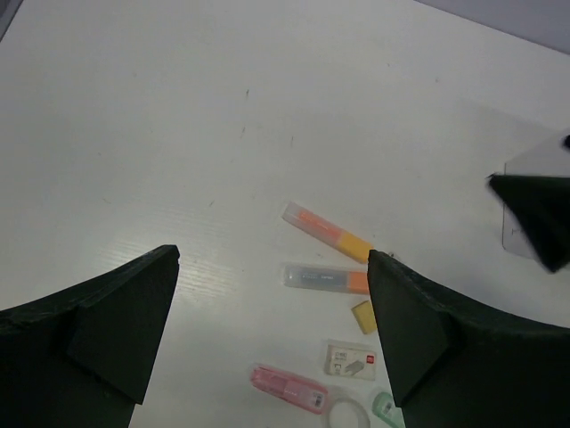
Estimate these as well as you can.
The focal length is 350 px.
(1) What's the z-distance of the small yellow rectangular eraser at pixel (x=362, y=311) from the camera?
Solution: 0.404 meters
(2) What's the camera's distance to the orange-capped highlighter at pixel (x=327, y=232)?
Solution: 0.418 meters
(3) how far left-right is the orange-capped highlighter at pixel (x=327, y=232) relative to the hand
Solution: right: 0.055 meters
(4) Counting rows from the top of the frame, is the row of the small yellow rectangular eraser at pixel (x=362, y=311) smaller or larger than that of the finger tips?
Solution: larger
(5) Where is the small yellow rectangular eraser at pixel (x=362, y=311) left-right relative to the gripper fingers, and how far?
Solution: right: 0.095 meters
